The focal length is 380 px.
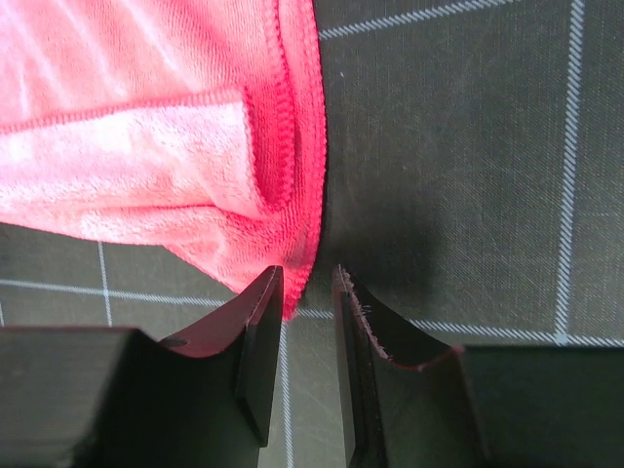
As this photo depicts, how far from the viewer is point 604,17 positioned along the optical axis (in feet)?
0.356

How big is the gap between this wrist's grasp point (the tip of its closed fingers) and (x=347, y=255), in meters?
0.019

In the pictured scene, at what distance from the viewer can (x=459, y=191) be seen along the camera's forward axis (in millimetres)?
130

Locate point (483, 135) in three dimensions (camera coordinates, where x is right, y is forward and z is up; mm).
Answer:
(56, 125, 32)

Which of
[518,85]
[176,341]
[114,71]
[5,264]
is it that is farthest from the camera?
[5,264]

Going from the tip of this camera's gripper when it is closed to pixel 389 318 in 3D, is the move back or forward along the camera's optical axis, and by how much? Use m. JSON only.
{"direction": "back", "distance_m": 0.053}

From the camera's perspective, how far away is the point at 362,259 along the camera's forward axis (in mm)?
148

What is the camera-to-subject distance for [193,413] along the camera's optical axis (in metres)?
0.054

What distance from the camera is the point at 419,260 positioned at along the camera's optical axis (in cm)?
13.9

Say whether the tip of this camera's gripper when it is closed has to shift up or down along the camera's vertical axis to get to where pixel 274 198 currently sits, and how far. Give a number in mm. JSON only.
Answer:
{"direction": "up", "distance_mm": 30}

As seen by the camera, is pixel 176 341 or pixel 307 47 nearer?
pixel 176 341

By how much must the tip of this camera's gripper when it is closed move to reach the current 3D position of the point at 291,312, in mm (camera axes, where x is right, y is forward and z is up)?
(-7, 10, -15)

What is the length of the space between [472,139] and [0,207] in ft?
0.708

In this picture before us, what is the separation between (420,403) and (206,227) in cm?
12.3

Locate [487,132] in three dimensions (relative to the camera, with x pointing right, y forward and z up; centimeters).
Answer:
(5.7, 12.4, 3.3)

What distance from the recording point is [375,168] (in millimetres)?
141

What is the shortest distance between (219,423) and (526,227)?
0.110 metres

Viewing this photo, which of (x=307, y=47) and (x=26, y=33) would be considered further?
(x=26, y=33)

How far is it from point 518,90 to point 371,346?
96 millimetres

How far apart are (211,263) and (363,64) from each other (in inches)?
4.00

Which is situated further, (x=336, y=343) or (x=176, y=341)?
(x=336, y=343)

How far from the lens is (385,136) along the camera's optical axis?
138 millimetres

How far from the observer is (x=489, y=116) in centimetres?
12.3

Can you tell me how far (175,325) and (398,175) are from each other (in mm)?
132

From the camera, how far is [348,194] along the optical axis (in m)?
0.146

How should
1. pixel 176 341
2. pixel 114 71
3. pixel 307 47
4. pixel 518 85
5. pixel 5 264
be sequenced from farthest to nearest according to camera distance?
pixel 5 264
pixel 114 71
pixel 307 47
pixel 518 85
pixel 176 341

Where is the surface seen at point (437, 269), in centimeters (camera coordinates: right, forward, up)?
(4.5, 13.7, -1.3)
